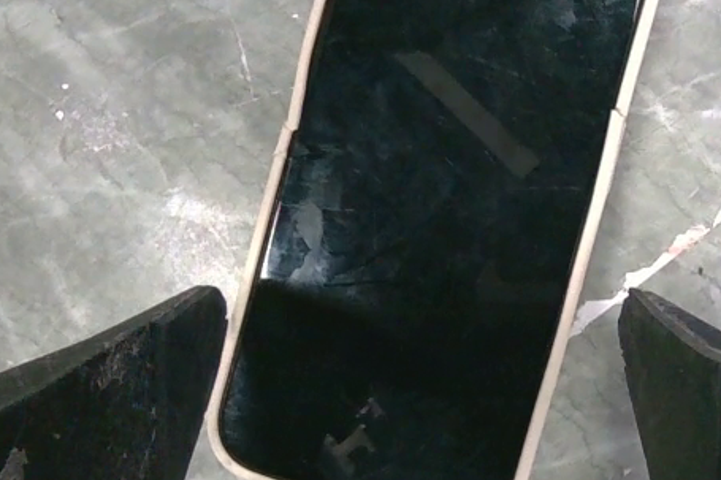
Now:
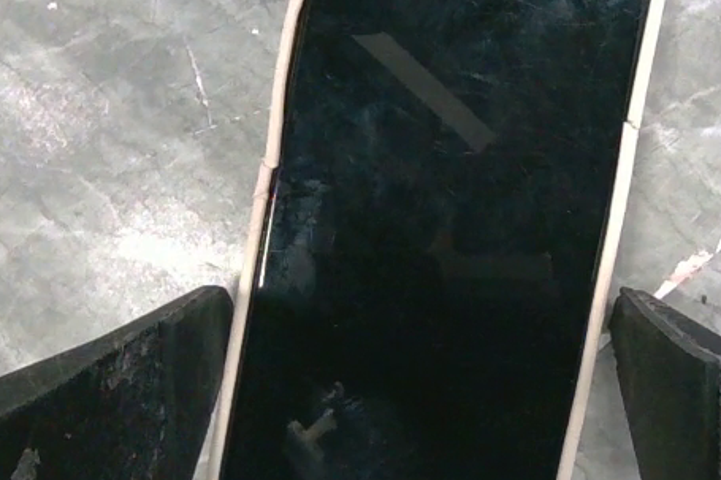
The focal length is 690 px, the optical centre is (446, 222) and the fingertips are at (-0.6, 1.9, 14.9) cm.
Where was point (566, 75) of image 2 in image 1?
[562, 64]
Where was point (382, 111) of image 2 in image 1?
[393, 86]
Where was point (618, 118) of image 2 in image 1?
[607, 105]
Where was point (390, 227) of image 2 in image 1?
[393, 190]
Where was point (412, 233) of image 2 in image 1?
[412, 198]
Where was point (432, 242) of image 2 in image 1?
[429, 207]
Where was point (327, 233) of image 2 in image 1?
[335, 192]
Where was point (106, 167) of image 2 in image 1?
[159, 133]
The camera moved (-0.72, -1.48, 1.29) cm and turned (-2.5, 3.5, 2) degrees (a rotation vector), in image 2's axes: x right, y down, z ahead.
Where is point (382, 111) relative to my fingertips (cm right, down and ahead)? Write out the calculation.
In image 1: (393, 86)
Lens distortion: small
Corrected for the turn = (393, 86) rotated by (2.5, -3.5, -2) degrees = (344, 56)
Shift in y = 56 - 111 = -55 px
Pixels from centre = 56 - 222 = -166 px
Depth = (focal length * move down - pixels from centre * move ahead) / shift = (690 * (-1.48) - (-166) * 1.29) / (-55) = (-1021.2 - (-214.14)) / (-55) = -807.06 / (-55) = 14.7 cm
Right of the camera = (x - centre x) * depth / focal length = (382 - 446) * 14.7 / 690 = -1.4 cm
Down from the camera = (y - centre y) * depth / focal length = (111 - 222) * 14.7 / 690 = -2.4 cm
From the fingertips = (right, down, depth) - fingertips = (-1.4, -2.4, 14.7) - (-0.6, 1.9, 14.9) = (-0.8, -4.3, -0.2) cm
Would closing now pinch that exact spot? no
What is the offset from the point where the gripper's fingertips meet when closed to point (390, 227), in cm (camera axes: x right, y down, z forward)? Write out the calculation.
In image 1: (393, 190)
Lens distortion: small
Corrected for the turn = (393, 190) rotated by (2.5, -3.5, -2) degrees = (349, 162)
Shift in y = 162 - 227 = -65 px
Pixels from centre = 162 - 222 = -60 px
Depth = (focal length * move down - pixels from centre * move ahead) / shift = (690 * (-1.48) - (-60) * 1.29) / (-65) = (-1021.2 - (-77.4)) / (-65) = -943.8 / (-65) = 14.5 cm
Right of the camera = (x - centre x) * depth / focal length = (390 - 446) * 14.5 / 690 = -1.2 cm
Down from the camera = (y - centre y) * depth / focal length = (227 - 222) * 14.5 / 690 = 0.1 cm
From the fingertips = (right, down, depth) - fingertips = (-1.2, 0.1, 14.5) - (-0.6, 1.9, 14.9) = (-0.6, -1.8, -0.4) cm
Would closing now pinch that exact spot? maybe
